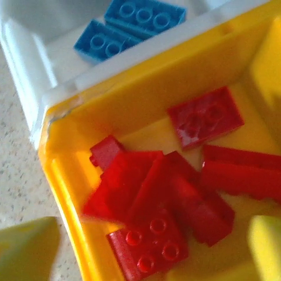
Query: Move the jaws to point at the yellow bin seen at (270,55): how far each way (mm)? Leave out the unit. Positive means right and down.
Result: (68, -59)
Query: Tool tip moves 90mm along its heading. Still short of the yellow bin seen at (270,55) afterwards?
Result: Nope.
